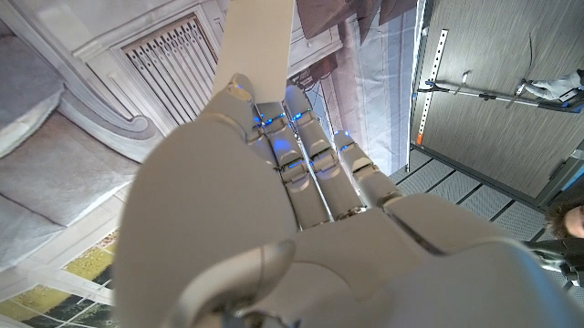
Query: What's the range from the camera to the spot at pixel (528, 197)?
A: 1.37 meters B: 0.79 meters
Result: A
Query: Say whether the spot at pixel (484, 177) sits closer to the lens than the spot at pixel (80, 146) does.
A: No B: Yes
Result: A
Query: What distance separates the spot at pixel (126, 82) from the camera?
A: 0.10 meters B: 0.20 meters C: 0.37 meters D: 0.05 meters
Result: C
Query: How much deeper does the spot at pixel (508, 220) sit in the image than the spot at pixel (332, 73)?
A: 1.57 meters B: 0.84 meters C: 0.45 meters
Result: B
Query: the depth at the spot at pixel (505, 181)?
A: 1.45 meters B: 0.66 meters
Result: A
Query: Tell me how far it is between the spot at pixel (505, 181) and the spot at pixel (332, 73).
A: 0.90 meters B: 0.47 meters C: 1.72 meters
Result: C
